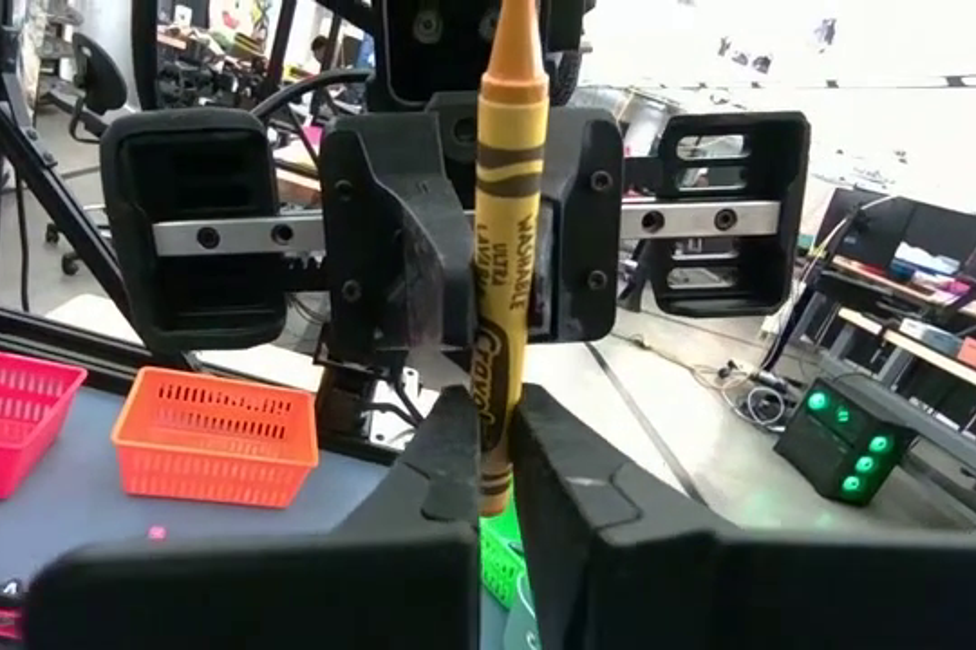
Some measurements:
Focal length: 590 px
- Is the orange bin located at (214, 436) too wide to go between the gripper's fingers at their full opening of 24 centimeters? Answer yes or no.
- no
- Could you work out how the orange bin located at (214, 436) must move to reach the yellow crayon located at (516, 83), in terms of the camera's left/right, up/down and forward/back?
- 20.8 centimeters right, 13.6 centimeters up, 46.1 centimeters back
